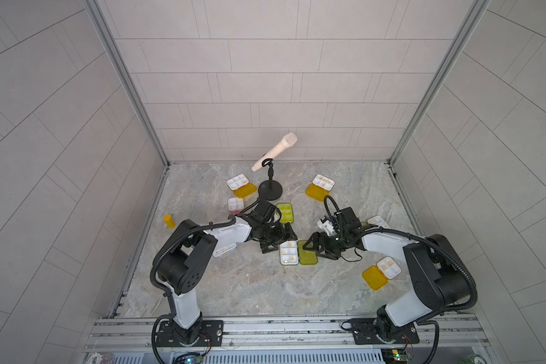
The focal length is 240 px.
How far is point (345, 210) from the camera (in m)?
0.777
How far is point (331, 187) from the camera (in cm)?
111.1
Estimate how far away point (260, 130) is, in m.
1.117
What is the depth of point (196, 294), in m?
0.818
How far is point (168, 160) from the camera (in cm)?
124.8
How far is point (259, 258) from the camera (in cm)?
89.9
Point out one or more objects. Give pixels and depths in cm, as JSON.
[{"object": "yellow pillbox left edge", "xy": [171, 221], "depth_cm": 98.7}, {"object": "black microphone stand", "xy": [270, 189], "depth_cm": 109.9}, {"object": "beige microphone", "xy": [290, 139], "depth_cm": 87.3}]
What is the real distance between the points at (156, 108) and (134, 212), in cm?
44.9
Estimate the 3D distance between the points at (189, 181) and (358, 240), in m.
0.797
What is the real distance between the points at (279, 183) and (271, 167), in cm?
16.3
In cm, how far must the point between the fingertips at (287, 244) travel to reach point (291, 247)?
4.0
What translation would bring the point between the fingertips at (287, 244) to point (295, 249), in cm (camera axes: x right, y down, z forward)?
3.2, 2.7, 1.6
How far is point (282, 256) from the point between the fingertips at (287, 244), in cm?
5.2
